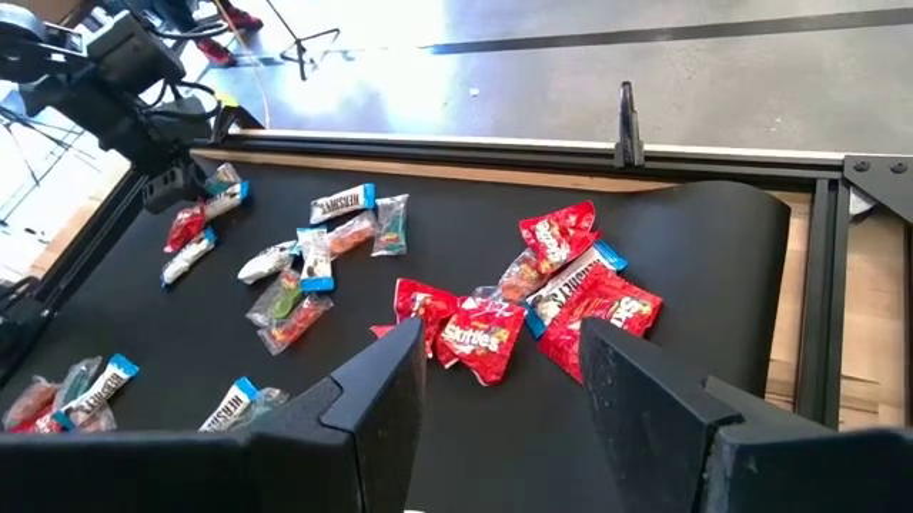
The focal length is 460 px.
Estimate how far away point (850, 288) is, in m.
0.313
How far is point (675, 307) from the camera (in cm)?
33.4
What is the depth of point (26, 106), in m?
0.466
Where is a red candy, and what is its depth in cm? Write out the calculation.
Position in the image: (480, 332)
Endpoints: (468, 365), (491, 301)
Apparent span = sqrt((491 - 468)^2 + (365 - 301)^2) = 68 px
Physical span ≈ 5.7 cm
Distance from the camera = focal length * physical span / apparent span = 460 * 5.7 / 68 = 38.6 cm
